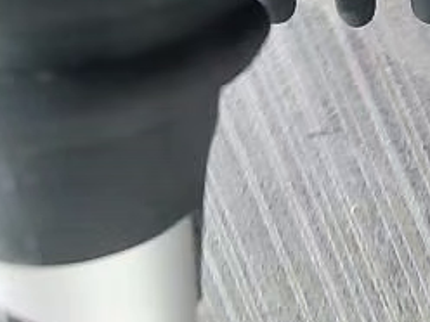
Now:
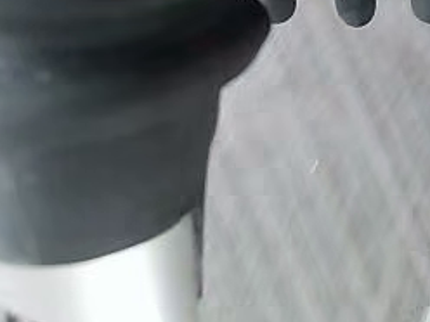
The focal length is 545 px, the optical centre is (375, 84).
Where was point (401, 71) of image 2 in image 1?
[429, 122]
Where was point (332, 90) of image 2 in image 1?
[366, 139]
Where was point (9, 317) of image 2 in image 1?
on the gripper
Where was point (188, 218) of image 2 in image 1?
on the gripper
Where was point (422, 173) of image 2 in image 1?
out of view
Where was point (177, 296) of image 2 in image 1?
on the gripper
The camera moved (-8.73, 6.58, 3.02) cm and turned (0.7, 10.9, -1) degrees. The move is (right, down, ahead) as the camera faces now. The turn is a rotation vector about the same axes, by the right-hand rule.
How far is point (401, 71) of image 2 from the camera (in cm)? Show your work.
In image 1: (429, 122)
Lens distortion: small
Without the rotation = (429, 122) rotated by (-0.7, -10.9, 1) degrees = (324, 129)
Shift in x = 324 - 401 = -77 px
Pixels from centre = 324 - 375 = -51 px
Depth = (focal length * move right - pixels from centre * move ahead) / shift = (545 * (-8.73) - (-51) * 3.02) / (-77) = (-4757.85 - (-154.02)) / (-77) = -4603.83 / (-77) = 59.8 cm
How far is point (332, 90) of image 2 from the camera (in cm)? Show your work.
In image 1: (366, 139)
Lens distortion: small
Without the rotation = (366, 139) rotated by (-0.7, -10.9, 1) degrees = (260, 146)
Shift in x = 260 - 332 = -72 px
Pixels from centre = 260 - 375 = -115 px
Depth = (focal length * move right - pixels from centre * move ahead) / shift = (545 * (-8.73) - (-115) * 3.02) / (-72) = (-4757.85 - (-347.3)) / (-72) = -4410.55 / (-72) = 61.3 cm
